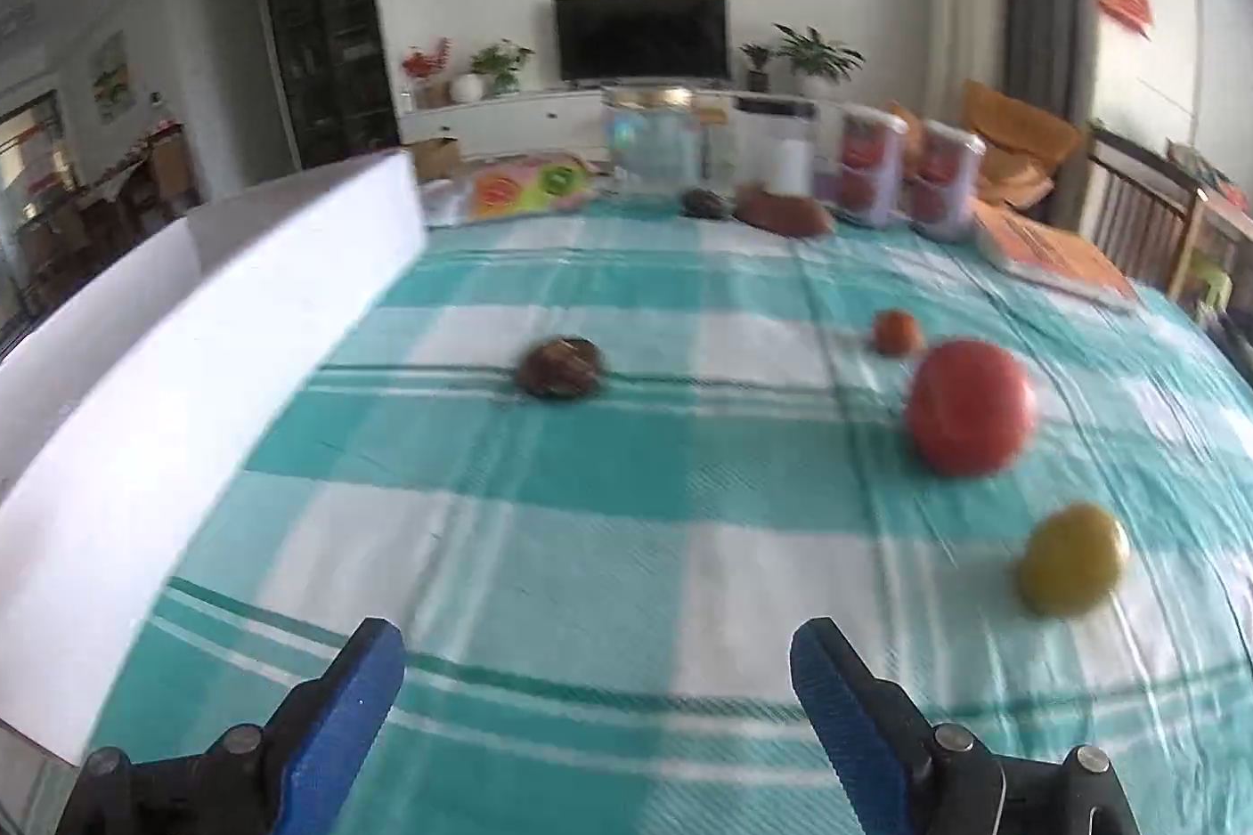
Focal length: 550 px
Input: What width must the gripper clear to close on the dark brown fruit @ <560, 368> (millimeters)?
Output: 48
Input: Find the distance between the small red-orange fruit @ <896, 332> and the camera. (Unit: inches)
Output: 11.4
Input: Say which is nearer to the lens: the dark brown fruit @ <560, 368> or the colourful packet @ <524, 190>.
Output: dark brown fruit
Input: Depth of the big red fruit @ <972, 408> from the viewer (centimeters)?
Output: 19.4
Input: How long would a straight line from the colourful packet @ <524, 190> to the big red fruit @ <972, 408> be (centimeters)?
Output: 44.4
